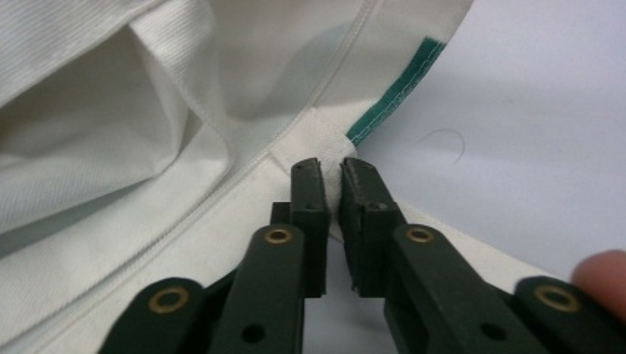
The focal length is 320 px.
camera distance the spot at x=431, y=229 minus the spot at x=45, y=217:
-3.1 cm
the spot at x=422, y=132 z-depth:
12.9 cm
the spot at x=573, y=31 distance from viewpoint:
14.5 cm
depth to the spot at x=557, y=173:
11.6 cm
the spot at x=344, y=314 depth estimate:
10.3 cm
